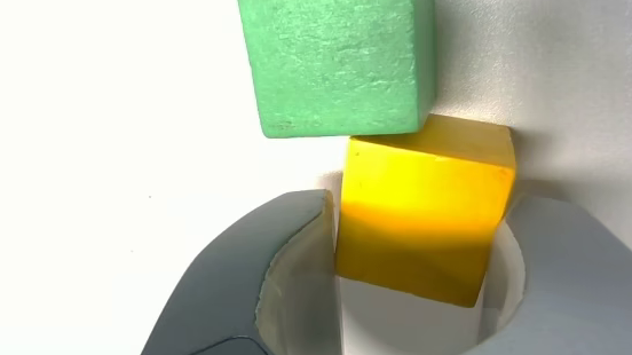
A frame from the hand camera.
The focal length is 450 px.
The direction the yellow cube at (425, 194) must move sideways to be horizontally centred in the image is left.
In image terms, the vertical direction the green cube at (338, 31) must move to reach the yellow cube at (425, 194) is down.
